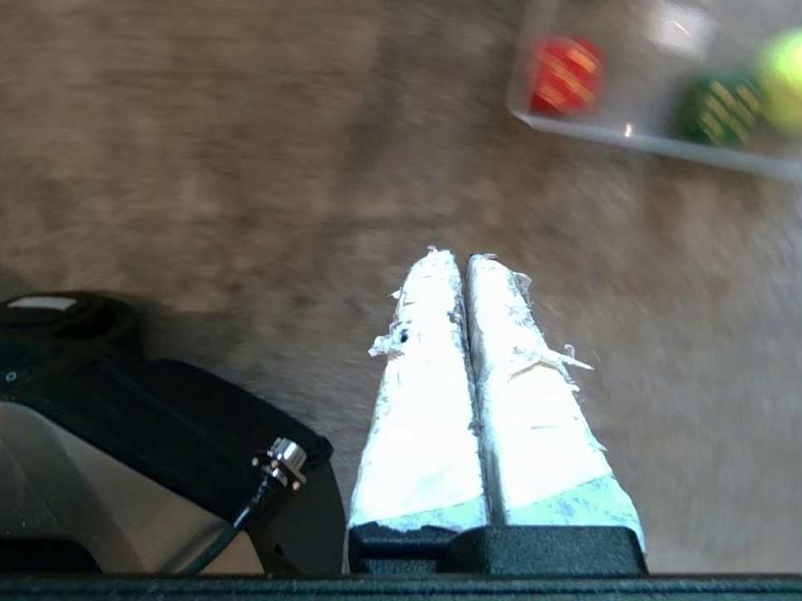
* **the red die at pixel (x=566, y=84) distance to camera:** 39.3 cm.
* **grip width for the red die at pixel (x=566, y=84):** 5.1 cm.
